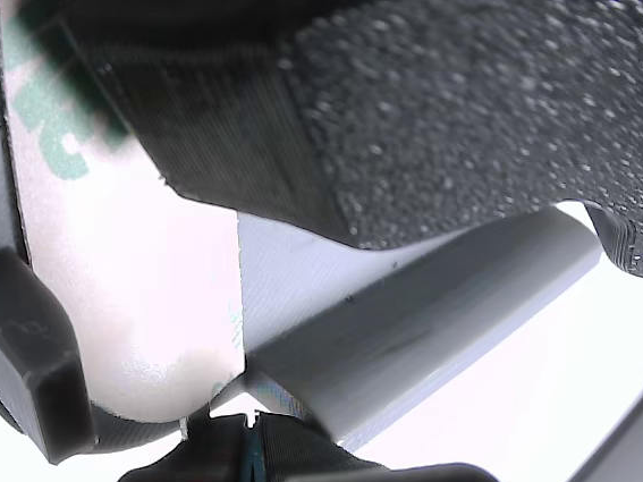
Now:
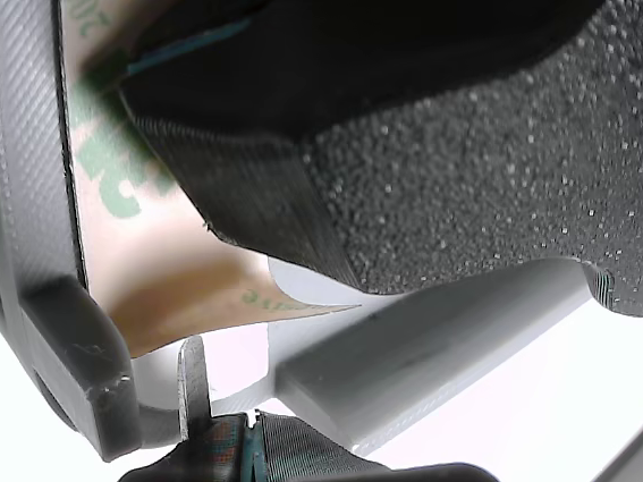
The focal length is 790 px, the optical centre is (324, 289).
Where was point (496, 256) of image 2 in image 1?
[508, 200]
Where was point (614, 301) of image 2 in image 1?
[633, 259]
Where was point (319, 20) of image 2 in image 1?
out of view
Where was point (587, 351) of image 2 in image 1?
[564, 346]
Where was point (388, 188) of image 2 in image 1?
[384, 107]
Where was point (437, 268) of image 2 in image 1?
[440, 215]
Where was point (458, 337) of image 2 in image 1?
[446, 319]
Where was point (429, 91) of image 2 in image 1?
out of view
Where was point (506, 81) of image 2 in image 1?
out of view
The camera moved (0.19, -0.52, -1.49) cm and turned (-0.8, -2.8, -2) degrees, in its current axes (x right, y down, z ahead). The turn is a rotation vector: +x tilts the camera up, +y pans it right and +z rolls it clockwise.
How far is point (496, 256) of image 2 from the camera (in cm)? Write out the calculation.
In image 1: (508, 200)
Lens distortion: too large to triangulate
Estimated depth ~ 8.5 cm
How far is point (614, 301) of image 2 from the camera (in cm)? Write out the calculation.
In image 1: (633, 259)
Lens distortion: too large to triangulate
Estimated depth ~ 10.0 cm
